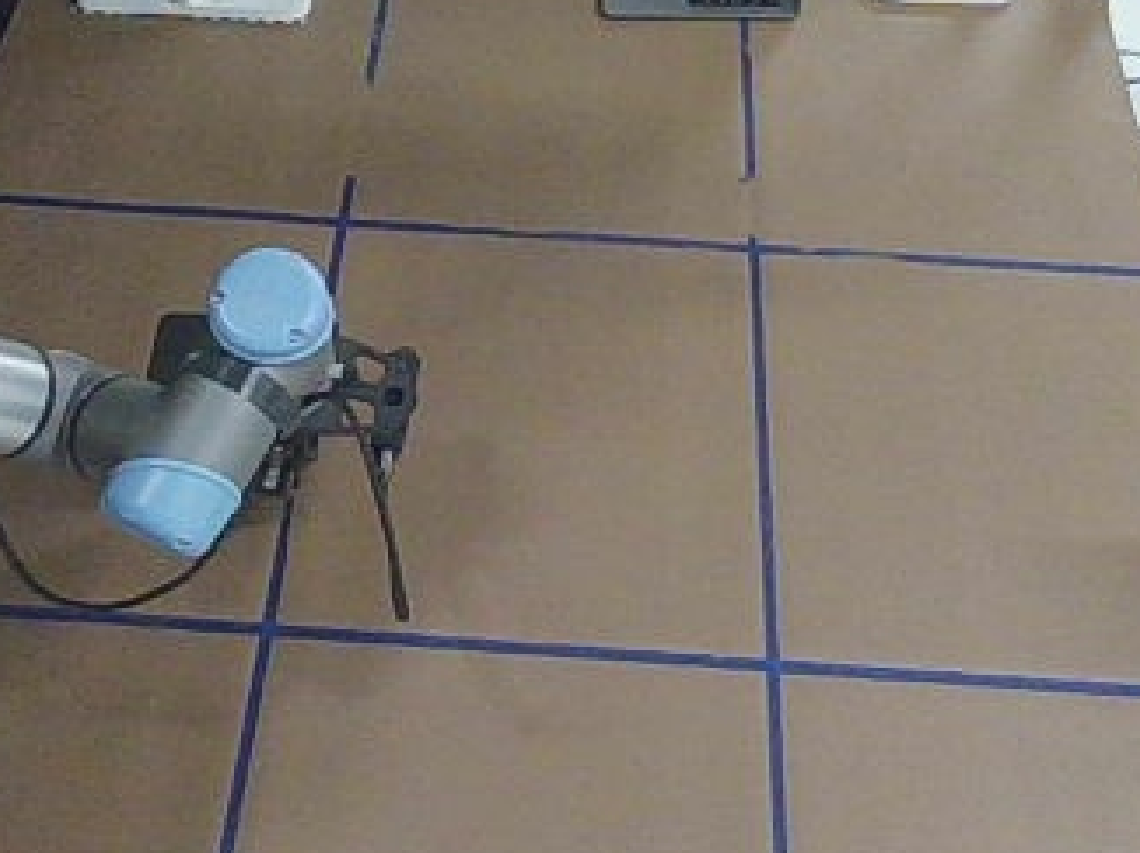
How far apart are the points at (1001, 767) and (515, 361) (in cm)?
50.4
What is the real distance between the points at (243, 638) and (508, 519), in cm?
23.2
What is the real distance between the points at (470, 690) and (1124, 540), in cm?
55.2
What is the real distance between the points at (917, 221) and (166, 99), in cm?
77.3
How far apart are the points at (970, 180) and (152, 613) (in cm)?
87.0
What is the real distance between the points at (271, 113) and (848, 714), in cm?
79.5
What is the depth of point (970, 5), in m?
1.42
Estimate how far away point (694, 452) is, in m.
1.12
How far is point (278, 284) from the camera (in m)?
0.81
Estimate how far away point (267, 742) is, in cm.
97.5
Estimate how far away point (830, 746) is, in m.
0.97
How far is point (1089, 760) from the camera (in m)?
0.97
